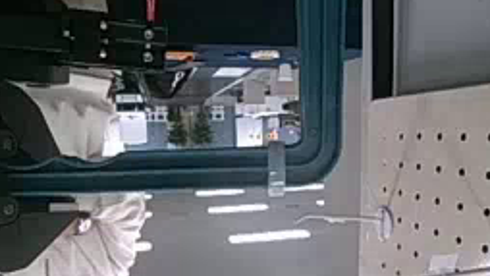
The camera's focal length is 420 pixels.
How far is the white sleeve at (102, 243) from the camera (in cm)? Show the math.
Actual size ≈ 13.6 cm
Edges: (76, 243), (134, 243)
Size in the image = 134 - 76 = 58 px
Depth = focal length * actual size / size in the image = 420 * 13.6 / 58 = 98.5 cm
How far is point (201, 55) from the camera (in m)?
1.588
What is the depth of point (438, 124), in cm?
36.9
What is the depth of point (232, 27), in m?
1.534
